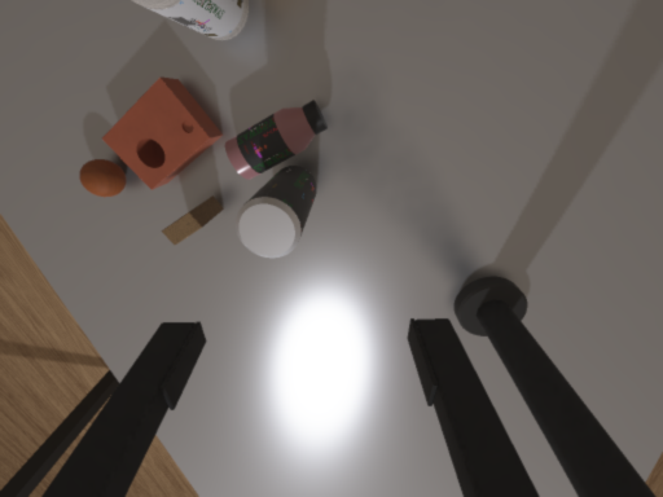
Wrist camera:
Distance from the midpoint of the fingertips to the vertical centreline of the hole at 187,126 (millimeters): 159 mm
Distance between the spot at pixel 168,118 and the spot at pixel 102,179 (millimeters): 107 mm
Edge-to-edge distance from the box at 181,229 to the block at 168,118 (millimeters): 41 mm
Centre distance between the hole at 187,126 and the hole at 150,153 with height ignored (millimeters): 53 mm
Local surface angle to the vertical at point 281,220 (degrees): 89°
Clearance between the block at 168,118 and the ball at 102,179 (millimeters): 23 mm
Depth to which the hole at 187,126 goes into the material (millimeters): 4 mm
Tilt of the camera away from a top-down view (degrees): 27°
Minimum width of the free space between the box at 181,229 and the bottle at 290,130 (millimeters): 63 mm
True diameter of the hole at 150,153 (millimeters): 30 mm
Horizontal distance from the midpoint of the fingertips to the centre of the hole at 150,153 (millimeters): 198 mm
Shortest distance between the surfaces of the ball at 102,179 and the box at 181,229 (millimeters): 71 mm
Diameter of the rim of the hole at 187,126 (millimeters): 12 mm
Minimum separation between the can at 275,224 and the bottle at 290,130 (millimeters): 7 mm
